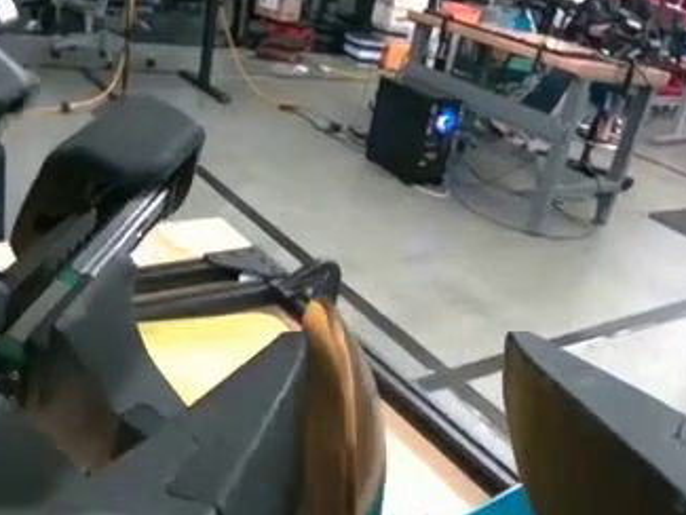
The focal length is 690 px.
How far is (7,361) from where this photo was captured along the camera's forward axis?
151 millimetres

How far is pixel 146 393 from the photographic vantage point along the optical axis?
15.9cm

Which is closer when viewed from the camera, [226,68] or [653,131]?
[226,68]

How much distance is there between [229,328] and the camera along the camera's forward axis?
589mm

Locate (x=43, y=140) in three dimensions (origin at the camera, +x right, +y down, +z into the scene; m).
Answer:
(-1.443, -0.566, 3.323)

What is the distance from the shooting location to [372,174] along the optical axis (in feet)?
12.157

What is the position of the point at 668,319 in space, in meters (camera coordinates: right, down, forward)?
(1.301, 0.248, 2.714)

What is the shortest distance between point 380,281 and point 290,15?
3.429 metres

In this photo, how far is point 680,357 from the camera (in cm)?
245.6

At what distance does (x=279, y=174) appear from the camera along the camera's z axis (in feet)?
11.429

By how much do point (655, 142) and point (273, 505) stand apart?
5953 mm

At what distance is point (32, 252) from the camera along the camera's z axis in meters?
0.163

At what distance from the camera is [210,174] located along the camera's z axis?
3.327 meters

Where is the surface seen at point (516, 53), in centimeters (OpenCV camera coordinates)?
(83.4, -98.2, 327.3)

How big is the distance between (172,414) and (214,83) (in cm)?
489.5

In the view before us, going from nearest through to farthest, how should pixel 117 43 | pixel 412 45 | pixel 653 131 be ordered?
pixel 412 45 < pixel 117 43 < pixel 653 131

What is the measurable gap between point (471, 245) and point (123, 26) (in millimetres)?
2916

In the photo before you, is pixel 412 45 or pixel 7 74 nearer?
pixel 7 74

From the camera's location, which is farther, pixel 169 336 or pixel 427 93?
pixel 427 93

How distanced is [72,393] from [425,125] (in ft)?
11.437

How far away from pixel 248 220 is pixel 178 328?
237.0 cm

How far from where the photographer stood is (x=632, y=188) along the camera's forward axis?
13.924ft

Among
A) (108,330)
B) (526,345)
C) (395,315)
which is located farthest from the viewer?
(395,315)
